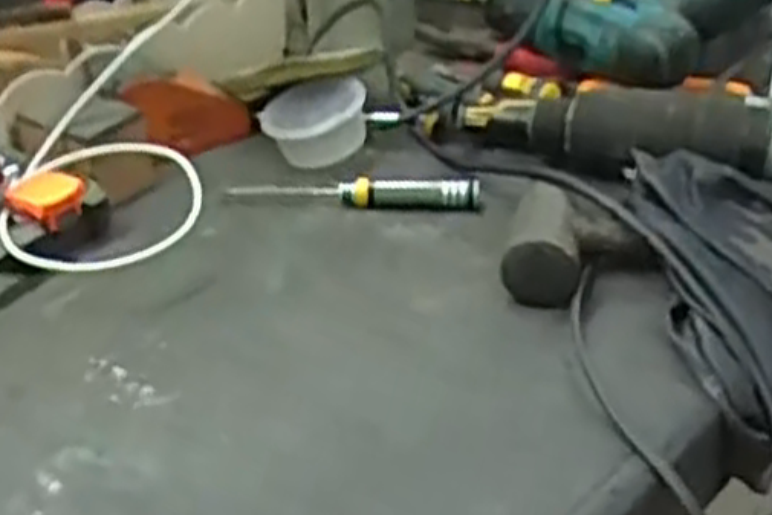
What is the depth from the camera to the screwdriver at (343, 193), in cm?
71.0
